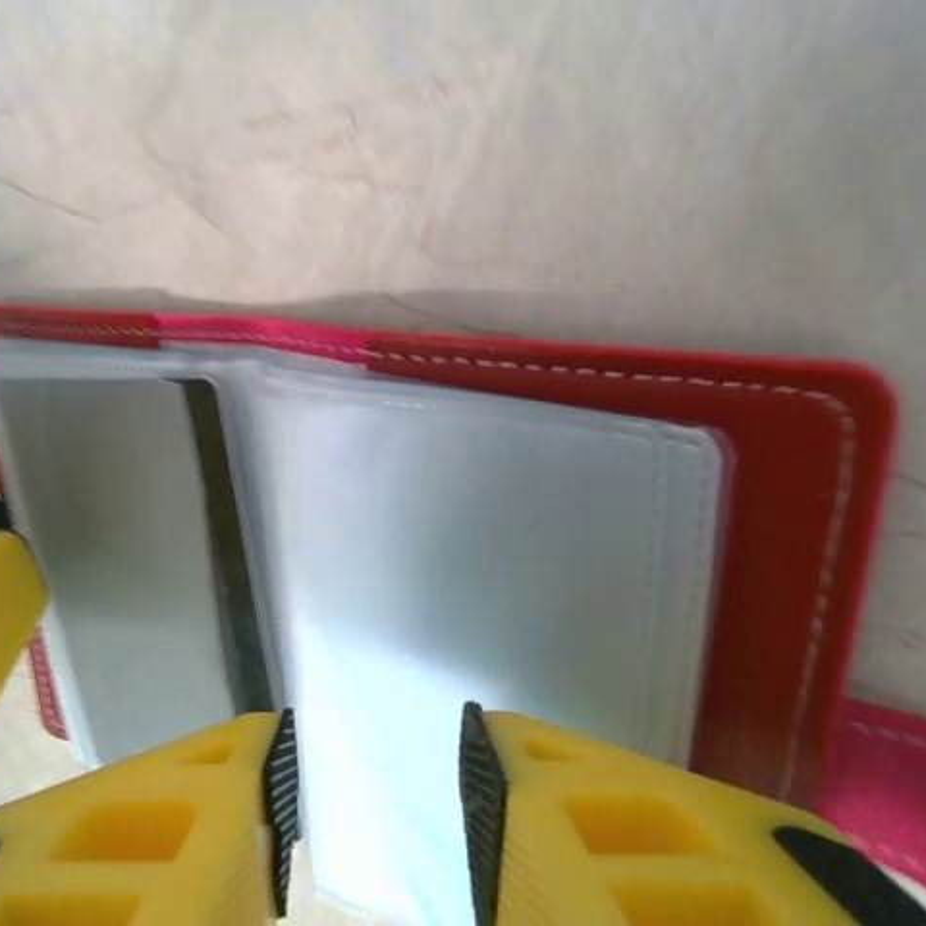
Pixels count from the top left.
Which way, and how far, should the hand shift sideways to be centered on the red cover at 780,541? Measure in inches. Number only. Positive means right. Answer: 1.8
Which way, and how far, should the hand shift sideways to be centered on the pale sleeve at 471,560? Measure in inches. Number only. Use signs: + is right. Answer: 0.5
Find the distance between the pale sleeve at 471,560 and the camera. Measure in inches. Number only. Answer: 4.0
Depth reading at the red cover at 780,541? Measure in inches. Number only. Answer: 3.3
